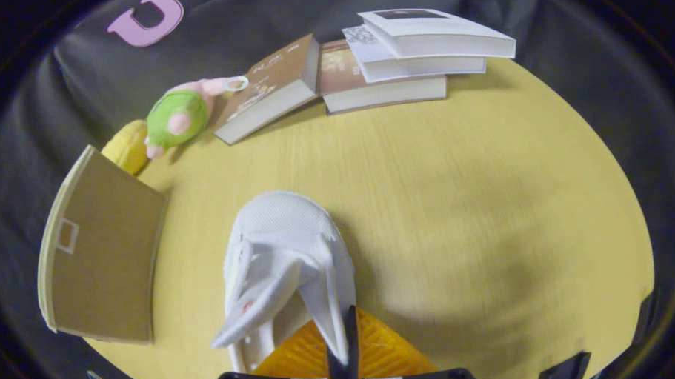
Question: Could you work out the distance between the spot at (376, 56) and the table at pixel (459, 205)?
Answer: 8.9in

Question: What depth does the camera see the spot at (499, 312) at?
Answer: 5.4in

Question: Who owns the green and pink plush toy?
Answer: Can't tell from the photo

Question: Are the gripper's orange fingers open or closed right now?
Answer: Can't tell for sure; they look nearly closed

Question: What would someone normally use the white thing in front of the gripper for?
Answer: Wearing on a foot

